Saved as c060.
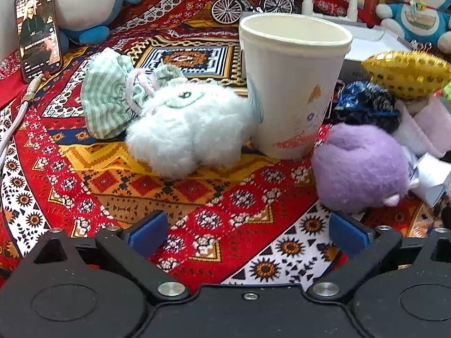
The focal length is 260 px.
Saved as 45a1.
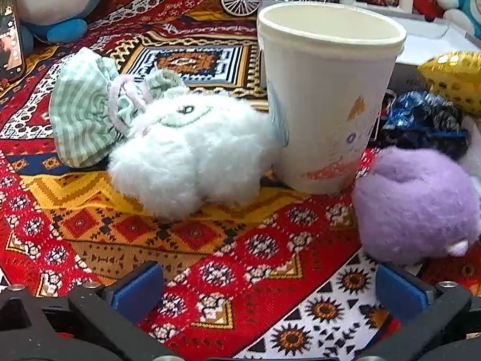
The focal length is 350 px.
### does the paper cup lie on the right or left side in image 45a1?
right

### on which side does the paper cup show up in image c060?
right

